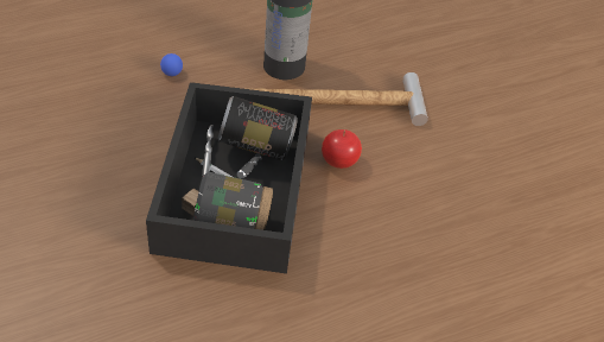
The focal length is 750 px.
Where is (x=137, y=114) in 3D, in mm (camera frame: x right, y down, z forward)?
(-281, -97, 1272)

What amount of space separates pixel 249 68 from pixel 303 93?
0.134m

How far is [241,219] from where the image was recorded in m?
1.045

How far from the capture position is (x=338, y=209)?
1.159 meters

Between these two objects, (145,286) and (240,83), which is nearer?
(145,286)

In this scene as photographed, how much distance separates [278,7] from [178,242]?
451 mm

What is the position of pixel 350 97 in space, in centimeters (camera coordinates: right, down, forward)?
(8.2, -12.4, 131.2)

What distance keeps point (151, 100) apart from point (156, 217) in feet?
1.124

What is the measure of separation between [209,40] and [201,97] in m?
0.235

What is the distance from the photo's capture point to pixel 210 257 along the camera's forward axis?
1058 millimetres

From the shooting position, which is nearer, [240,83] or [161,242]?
[161,242]

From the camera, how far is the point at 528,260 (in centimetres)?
112.2

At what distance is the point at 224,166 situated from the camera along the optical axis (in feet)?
3.932

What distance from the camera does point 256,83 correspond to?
1.353 meters

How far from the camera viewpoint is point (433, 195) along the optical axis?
1.197 m

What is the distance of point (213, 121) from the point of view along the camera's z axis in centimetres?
126.6

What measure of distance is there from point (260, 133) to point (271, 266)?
8.39 inches

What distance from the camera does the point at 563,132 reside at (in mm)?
1324

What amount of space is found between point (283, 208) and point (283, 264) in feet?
0.398

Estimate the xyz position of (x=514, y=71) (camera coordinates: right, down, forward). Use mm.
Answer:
(384, -179, 1430)
